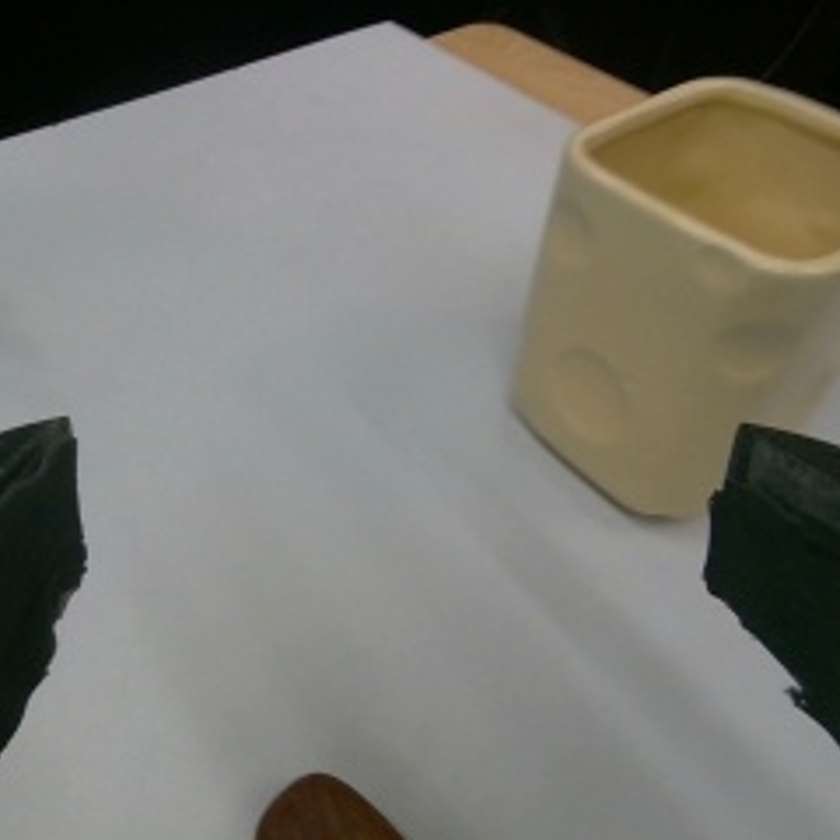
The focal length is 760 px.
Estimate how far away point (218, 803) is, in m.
0.20
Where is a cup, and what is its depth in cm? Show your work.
Pixel: (747, 211)
Endpoints: (564, 461), (810, 104)
Apparent span = √((810 − 564)² + (461 − 104)²) = 434 px
True span ≈ 12.9 cm
Distance from the camera = focal length × true span ÷ apparent span = 760 × 12.9 ÷ 434 = 22.6 cm
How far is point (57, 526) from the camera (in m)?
0.08
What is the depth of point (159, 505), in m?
0.27
